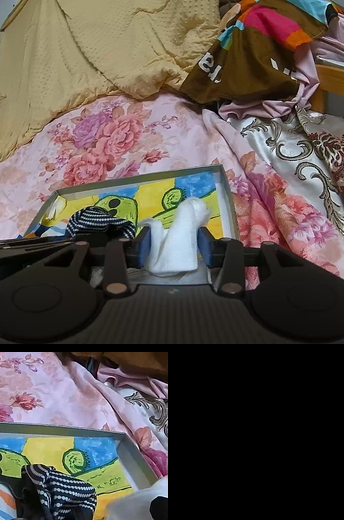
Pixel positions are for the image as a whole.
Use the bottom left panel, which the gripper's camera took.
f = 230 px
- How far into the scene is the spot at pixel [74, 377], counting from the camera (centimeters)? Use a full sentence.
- The estimated depth of the spot at pixel [74, 377] from the camera is 50.2 centimeters.
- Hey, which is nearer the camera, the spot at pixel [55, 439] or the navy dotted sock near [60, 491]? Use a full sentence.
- Out of the spot at pixel [55, 439] and the navy dotted sock near [60, 491], closest to the camera is the navy dotted sock near [60, 491].
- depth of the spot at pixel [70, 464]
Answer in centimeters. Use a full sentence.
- The spot at pixel [70, 464] is at a depth of 30.3 centimeters.
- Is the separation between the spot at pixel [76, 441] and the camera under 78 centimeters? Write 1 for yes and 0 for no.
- 1
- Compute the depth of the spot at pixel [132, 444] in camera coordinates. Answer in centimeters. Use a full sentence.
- The z-distance from the camera to the spot at pixel [132, 444] is 33.7 centimeters.
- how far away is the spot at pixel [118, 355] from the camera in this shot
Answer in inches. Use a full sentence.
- From where the picture was taken, the spot at pixel [118, 355] is about 18.7 inches away.
